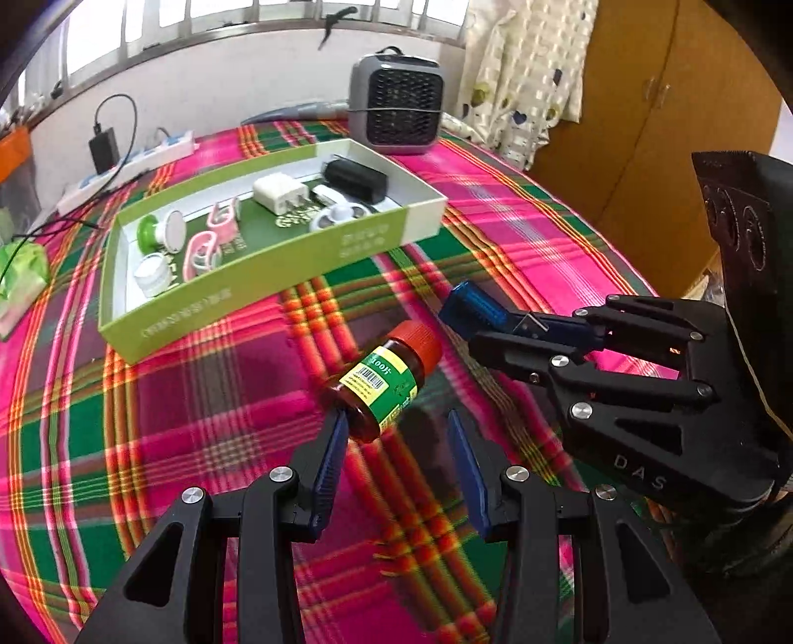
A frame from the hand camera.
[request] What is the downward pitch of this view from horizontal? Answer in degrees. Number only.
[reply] 51
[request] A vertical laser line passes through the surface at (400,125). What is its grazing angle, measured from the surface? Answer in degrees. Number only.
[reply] 6
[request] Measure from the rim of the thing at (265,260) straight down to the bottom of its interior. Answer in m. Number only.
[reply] 0.033
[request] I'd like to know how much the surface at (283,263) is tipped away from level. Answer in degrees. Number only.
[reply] 88
